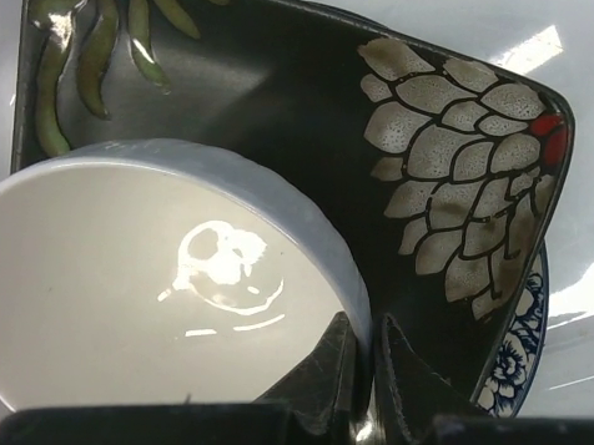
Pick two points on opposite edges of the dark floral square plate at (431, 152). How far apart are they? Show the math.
True span: about 19.3 cm
Opposite edges: (20, 54), (536, 255)
Span in the image = sqrt((536 - 20)^2 + (255 - 54)^2) = 554 px
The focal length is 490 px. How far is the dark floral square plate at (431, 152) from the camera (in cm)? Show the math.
Depth = focal length * true span / span in the image = 490 * 19.3 / 554 = 17.1 cm
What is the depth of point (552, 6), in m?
0.20
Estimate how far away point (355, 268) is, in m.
0.13
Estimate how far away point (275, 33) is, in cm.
16.0
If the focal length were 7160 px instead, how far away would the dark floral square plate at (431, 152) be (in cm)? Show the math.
Depth = focal length * true span / span in the image = 7160 * 19.3 / 554 = 249.4 cm
